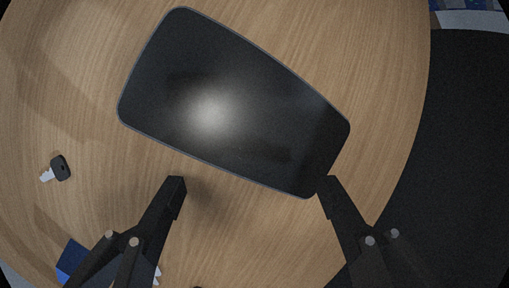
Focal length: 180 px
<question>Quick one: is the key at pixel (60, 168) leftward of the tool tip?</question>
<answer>yes</answer>
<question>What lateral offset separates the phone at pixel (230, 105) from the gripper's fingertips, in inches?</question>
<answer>0.4 inches left</answer>
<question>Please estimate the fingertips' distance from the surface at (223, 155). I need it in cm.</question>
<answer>about 2.4 centimetres</answer>
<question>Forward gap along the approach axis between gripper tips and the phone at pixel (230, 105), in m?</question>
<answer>about 0.017 metres</answer>
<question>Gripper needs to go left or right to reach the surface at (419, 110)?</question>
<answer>right</answer>
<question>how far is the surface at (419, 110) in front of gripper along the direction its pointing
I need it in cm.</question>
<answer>about 11.3 centimetres</answer>
